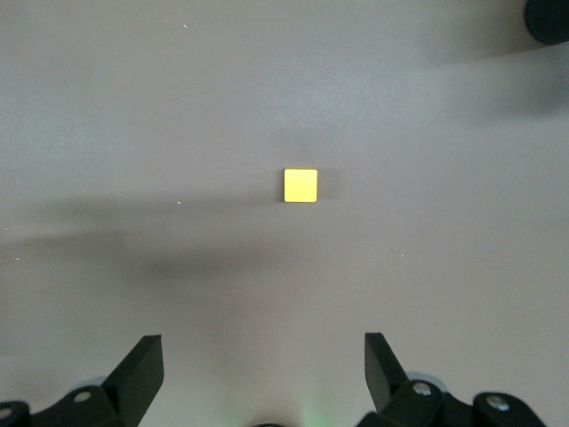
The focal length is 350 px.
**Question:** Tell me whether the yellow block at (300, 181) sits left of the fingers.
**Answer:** no

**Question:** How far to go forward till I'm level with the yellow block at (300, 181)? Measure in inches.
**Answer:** 14.6

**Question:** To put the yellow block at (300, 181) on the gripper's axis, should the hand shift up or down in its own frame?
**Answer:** up

